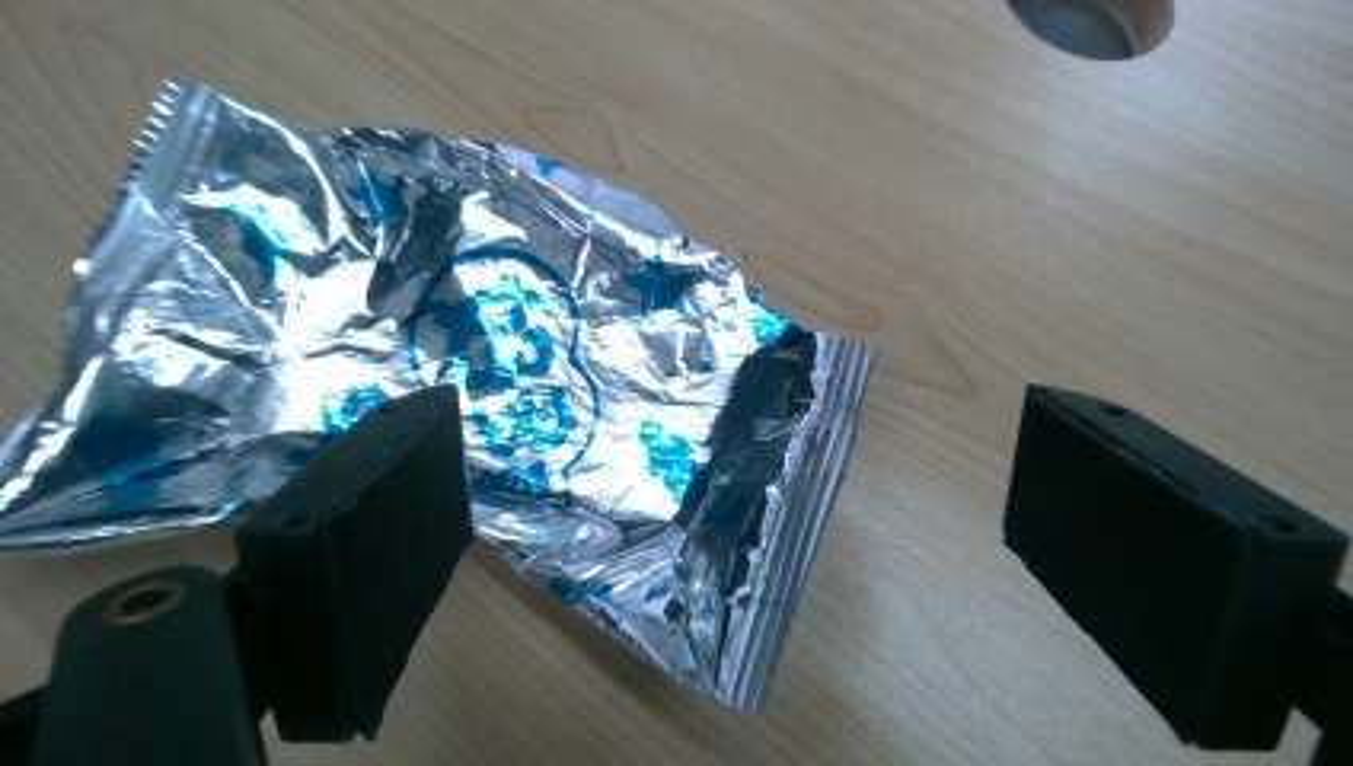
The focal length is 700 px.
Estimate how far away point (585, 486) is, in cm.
13.8
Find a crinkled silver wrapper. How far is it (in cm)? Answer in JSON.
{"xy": [330, 269], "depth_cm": 13.8}
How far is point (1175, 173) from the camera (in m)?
0.181
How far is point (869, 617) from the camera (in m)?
0.139
